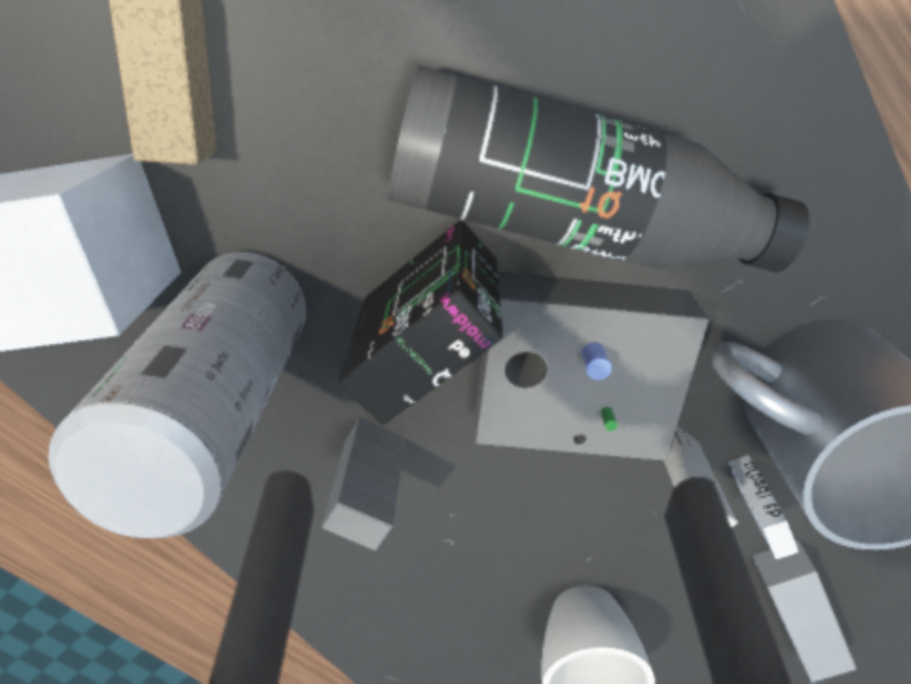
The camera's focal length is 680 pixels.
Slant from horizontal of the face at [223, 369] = 90°
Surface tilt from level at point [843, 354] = 89°
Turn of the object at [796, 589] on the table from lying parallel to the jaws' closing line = 60°
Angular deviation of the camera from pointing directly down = 28°
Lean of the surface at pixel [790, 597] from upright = 90°
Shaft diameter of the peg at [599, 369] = 0.010 m
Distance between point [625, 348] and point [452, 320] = 0.097 m
